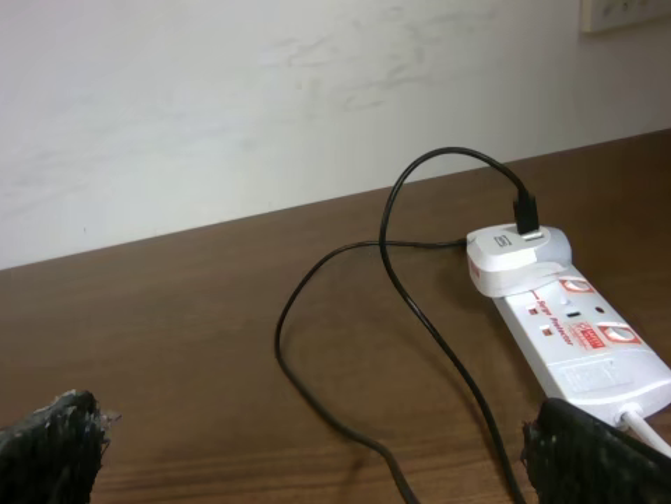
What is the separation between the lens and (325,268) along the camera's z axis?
1.587 feet

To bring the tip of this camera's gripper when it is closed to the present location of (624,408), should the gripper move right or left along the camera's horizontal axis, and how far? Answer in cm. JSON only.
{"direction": "right", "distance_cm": 16.4}

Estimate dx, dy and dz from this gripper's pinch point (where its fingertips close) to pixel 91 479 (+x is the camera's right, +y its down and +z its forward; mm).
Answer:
(-47, 12, -4)

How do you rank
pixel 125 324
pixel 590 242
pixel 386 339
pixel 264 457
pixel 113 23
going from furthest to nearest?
pixel 113 23 → pixel 125 324 → pixel 590 242 → pixel 386 339 → pixel 264 457

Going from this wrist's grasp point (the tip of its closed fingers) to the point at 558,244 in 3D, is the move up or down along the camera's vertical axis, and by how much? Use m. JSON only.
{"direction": "up", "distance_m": 0.040}

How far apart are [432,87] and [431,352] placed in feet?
1.180

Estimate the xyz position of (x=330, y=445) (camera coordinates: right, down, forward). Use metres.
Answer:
(-0.003, 0.125, 0.293)

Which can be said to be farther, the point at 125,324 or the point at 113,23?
the point at 113,23

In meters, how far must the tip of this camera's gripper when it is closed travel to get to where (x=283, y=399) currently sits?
0.254

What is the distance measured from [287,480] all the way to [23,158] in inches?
22.18

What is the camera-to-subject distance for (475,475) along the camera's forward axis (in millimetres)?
258

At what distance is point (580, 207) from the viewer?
482mm

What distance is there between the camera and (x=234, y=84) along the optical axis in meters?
0.556

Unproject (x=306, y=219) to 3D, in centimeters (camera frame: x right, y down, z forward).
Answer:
(-3.8, -4.3, 59.7)

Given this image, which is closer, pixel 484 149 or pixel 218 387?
pixel 218 387

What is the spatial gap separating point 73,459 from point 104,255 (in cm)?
61.4

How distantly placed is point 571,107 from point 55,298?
69.5 cm

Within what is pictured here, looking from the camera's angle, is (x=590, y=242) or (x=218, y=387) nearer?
(x=218, y=387)

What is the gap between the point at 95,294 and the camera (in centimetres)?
53.6

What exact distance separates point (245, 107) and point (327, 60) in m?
0.117

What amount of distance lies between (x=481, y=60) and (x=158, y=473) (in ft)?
1.789

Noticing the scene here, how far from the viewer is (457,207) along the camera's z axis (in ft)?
1.768

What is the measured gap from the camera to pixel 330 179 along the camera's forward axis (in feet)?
2.038

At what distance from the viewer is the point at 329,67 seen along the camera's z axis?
0.551 metres

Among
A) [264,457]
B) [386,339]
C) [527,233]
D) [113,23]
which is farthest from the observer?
[113,23]

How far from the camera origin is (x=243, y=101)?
566mm

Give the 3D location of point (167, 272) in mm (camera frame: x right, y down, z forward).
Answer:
(-206, 25, 548)
